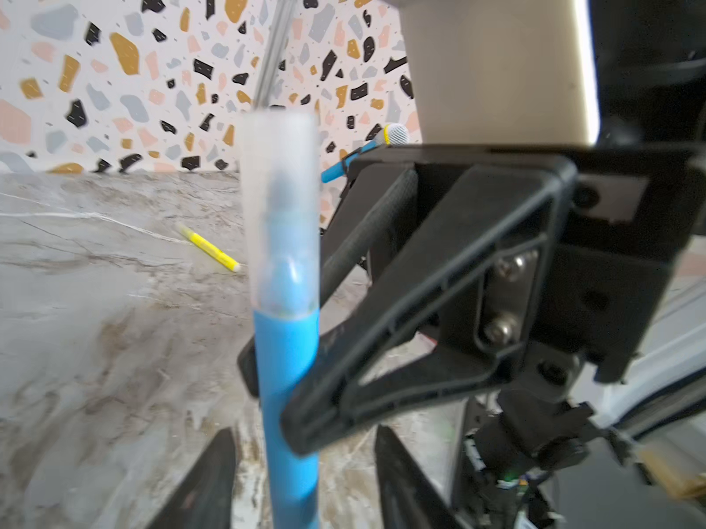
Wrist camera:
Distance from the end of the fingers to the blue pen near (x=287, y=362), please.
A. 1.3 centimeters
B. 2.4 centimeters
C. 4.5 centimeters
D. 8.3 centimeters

C. 4.5 centimeters

